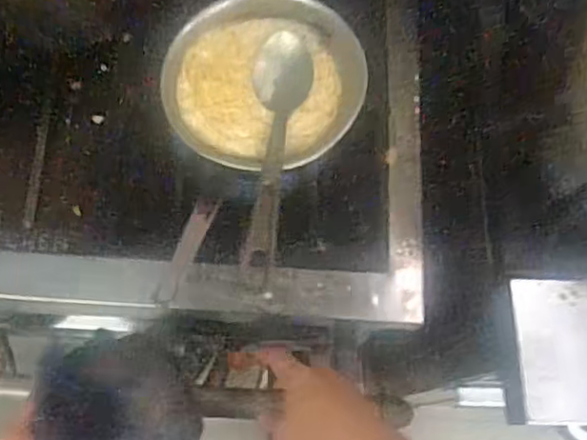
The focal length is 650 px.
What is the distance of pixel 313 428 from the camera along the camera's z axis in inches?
21.94

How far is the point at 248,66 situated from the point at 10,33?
0.888ft

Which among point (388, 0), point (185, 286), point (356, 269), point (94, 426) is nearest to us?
point (94, 426)

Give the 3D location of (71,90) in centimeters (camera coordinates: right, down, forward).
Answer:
(-25.3, -14.8, 73.0)

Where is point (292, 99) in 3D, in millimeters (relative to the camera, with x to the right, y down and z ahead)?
(-2, -131, 708)

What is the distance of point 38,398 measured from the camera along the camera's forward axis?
0.521 meters

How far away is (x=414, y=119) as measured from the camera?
0.724 metres

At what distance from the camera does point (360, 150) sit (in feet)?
2.315

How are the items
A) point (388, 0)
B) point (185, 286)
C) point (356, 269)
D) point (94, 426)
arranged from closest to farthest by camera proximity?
point (94, 426) < point (185, 286) < point (356, 269) < point (388, 0)

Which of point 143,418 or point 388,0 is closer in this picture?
point 143,418

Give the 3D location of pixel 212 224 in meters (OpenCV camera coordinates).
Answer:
(-0.078, 0.004, 0.626)

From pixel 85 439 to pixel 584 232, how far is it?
0.494 metres

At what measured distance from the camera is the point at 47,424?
1.699 feet

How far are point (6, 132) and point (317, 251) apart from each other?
370 millimetres

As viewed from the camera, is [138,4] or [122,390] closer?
[122,390]

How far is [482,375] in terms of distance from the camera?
0.676 meters

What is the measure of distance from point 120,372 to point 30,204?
0.240 metres

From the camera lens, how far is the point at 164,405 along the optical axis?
0.566 m

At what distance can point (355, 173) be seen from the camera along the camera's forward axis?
698 millimetres

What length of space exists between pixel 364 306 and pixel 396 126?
0.203 m

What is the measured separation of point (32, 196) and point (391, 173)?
15.27 inches

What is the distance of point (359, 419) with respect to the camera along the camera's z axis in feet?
1.822

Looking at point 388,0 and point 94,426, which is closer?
point 94,426
